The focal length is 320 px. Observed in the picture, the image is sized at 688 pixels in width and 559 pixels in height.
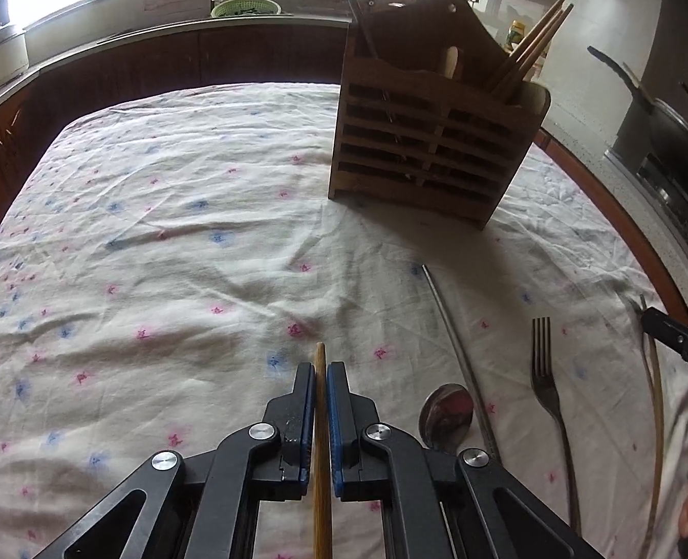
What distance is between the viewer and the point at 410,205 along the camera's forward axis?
0.845 ft

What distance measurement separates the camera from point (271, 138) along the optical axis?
296 mm

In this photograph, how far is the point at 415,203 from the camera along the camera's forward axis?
0.251 metres

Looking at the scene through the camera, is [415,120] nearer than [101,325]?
No

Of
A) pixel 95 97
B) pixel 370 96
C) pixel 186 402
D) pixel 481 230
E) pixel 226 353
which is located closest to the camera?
pixel 186 402

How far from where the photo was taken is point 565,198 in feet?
1.159

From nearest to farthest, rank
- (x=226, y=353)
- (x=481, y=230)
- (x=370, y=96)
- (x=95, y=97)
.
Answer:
(x=226, y=353), (x=370, y=96), (x=481, y=230), (x=95, y=97)

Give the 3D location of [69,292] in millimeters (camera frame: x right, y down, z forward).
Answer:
(-182, 7, 152)

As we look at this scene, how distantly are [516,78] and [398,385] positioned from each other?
0.251m

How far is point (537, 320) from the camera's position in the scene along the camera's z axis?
0.607ft

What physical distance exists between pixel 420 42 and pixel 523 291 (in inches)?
8.37

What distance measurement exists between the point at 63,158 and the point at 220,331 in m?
0.335

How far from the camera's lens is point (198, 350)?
0.495ft

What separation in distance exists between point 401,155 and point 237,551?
236 millimetres

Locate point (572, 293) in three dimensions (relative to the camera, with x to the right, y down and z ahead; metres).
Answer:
(0.212, 0.010, 0.236)

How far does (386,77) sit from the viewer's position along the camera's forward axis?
0.171 m

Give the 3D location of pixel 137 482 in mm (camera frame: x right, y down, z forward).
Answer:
(-42, 42, 45)

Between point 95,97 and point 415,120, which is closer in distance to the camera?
point 415,120

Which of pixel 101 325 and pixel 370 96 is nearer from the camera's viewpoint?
pixel 101 325

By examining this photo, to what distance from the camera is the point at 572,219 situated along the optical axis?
32.0 cm

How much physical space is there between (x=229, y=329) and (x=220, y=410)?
0.045 meters

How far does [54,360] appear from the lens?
0.123 meters

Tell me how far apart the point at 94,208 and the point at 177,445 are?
0.212m
